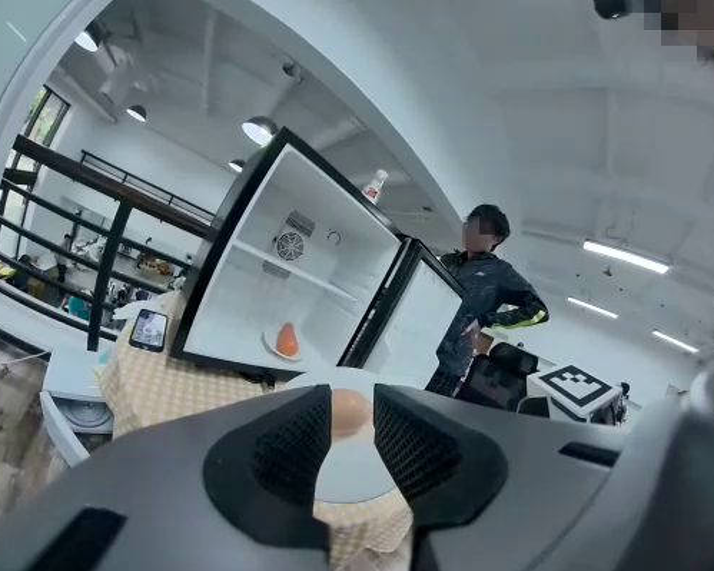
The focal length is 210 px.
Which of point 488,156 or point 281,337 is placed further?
point 488,156

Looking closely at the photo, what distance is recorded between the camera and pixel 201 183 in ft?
12.53

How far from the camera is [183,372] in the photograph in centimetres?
34.2

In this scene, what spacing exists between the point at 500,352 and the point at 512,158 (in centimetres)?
266.5

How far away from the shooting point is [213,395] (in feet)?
1.12

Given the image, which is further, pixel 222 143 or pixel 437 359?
pixel 222 143

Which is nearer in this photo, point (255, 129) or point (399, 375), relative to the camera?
point (399, 375)

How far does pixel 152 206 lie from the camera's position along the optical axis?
30.28 inches

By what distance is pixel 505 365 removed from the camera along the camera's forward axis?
4.192ft

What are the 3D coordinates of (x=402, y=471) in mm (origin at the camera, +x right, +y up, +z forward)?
(22, -87, 83)

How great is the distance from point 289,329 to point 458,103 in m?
2.51

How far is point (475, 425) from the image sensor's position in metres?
0.06

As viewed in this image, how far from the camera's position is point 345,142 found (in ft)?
11.74

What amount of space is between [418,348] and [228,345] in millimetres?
561

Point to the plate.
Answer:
(349,474)

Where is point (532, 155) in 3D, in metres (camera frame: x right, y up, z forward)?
(2.323, 1.673, 2.112)

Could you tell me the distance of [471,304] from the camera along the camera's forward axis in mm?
905

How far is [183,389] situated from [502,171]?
11.773 ft
